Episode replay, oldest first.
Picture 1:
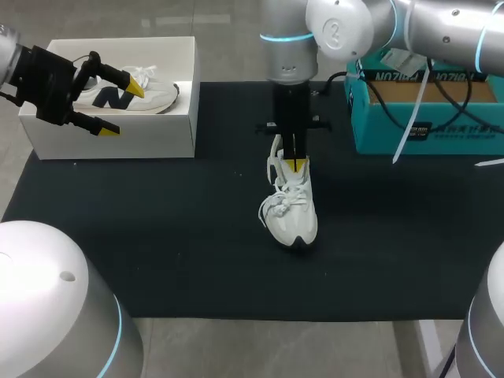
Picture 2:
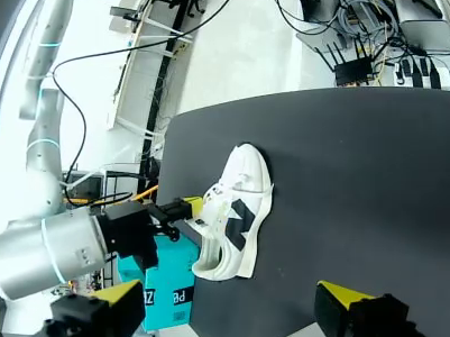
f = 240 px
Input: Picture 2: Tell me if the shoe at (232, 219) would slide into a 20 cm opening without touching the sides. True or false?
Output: true
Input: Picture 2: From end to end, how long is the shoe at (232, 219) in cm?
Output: roughly 28.5 cm
